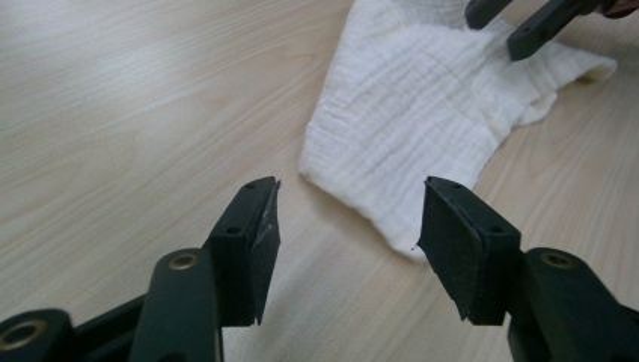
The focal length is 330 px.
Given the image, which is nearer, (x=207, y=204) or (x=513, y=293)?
(x=513, y=293)

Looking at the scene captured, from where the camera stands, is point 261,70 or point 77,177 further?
point 261,70

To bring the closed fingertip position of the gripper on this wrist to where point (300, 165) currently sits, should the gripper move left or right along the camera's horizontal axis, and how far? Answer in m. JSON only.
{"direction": "left", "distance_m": 0.020}

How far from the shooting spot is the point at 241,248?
2.80 inches

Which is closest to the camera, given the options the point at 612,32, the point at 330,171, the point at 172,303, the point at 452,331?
the point at 172,303

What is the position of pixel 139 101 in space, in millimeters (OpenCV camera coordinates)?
(-109, -48, 196)

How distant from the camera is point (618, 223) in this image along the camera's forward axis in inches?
7.40

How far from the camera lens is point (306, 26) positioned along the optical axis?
263 millimetres

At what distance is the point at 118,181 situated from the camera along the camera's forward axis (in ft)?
0.541

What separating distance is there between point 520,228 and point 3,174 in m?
0.268

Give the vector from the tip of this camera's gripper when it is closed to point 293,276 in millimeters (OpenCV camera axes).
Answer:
(-22, 36, 35)

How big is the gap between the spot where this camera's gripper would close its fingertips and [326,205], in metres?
0.059

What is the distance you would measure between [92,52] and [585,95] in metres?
0.362

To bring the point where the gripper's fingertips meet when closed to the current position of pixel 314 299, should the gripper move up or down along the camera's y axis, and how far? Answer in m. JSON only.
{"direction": "down", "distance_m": 0.045}

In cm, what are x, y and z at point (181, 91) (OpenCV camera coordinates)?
(-8.7, -5.7, 20.5)

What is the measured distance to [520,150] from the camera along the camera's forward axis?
0.212 meters

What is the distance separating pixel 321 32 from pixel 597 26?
11.06 inches

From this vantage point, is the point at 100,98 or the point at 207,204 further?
the point at 100,98

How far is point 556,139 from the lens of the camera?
8.73 inches

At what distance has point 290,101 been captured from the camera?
8.34 inches

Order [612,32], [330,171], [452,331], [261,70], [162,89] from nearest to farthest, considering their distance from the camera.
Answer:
[452,331]
[330,171]
[162,89]
[261,70]
[612,32]

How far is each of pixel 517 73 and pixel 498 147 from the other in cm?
7.5

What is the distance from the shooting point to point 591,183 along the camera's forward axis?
0.667 ft

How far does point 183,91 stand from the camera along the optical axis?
20.5 cm

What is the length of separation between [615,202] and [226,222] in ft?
0.769

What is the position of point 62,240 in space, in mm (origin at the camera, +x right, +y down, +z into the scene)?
(-115, 27, 145)

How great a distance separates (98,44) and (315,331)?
0.763ft
